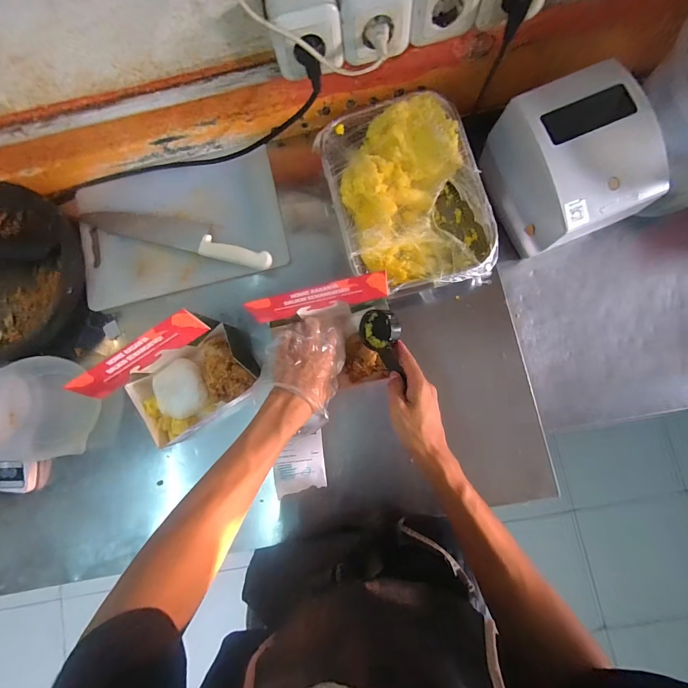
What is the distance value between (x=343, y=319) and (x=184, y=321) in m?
0.23

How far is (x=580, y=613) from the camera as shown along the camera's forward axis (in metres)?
1.18

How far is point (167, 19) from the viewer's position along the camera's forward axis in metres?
0.40

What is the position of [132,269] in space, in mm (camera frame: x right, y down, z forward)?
(-361, -127, 592)

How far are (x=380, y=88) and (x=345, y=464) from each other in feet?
1.94

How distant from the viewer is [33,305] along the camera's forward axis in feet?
1.89

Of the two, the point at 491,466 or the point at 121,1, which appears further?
the point at 491,466

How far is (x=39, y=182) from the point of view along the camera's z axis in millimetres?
580

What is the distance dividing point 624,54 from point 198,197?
72.8cm

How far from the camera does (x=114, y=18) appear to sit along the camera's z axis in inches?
15.36

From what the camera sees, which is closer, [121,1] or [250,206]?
[121,1]

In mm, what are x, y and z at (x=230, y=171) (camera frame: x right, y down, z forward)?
(-189, -290, 581)

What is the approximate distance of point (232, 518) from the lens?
32.8 centimetres

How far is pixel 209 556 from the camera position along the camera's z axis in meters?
0.31

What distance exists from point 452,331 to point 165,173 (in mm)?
568

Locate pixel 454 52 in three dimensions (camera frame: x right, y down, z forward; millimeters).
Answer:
(161, -424, 504)

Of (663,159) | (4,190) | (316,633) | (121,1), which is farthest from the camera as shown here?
(4,190)

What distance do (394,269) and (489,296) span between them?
0.16 m

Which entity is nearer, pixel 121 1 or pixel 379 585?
pixel 379 585

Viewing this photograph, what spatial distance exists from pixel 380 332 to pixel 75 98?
0.53m

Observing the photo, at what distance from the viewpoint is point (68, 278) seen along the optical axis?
568 mm

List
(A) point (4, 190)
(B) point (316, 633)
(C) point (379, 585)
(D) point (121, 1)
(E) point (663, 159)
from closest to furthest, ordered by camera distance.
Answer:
1. (B) point (316, 633)
2. (C) point (379, 585)
3. (D) point (121, 1)
4. (E) point (663, 159)
5. (A) point (4, 190)

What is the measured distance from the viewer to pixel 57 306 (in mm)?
553
